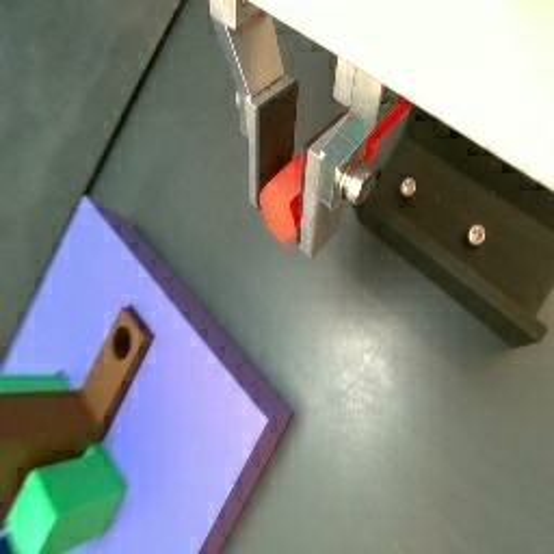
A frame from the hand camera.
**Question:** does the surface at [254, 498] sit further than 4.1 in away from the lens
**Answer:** Yes

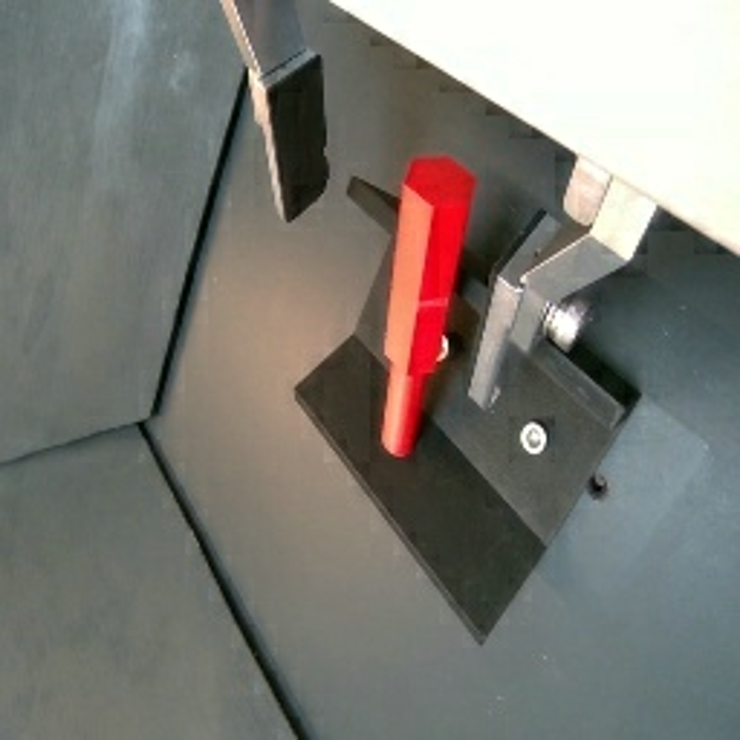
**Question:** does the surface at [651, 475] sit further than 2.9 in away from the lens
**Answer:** Yes

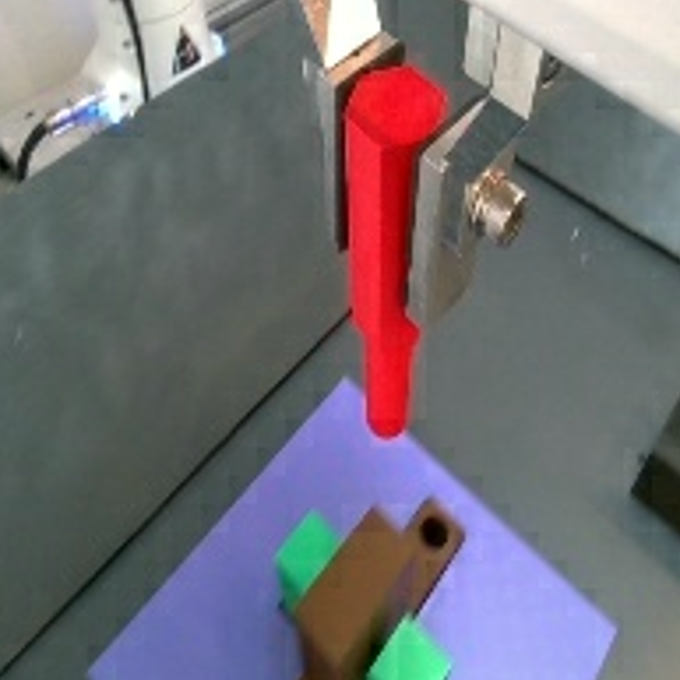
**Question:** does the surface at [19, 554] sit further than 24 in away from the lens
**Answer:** No

